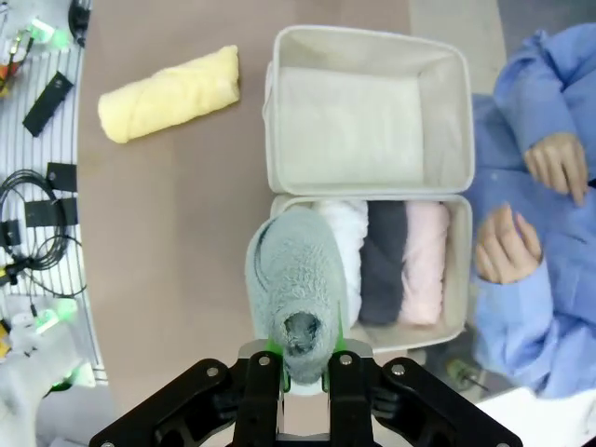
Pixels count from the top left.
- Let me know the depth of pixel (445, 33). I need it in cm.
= 140.5
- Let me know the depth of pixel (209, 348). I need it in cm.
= 56.7
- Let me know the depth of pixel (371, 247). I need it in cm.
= 49.9
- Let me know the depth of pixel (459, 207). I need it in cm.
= 46.0
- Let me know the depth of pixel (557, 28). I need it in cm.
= 149.9
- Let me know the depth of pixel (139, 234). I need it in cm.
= 52.1
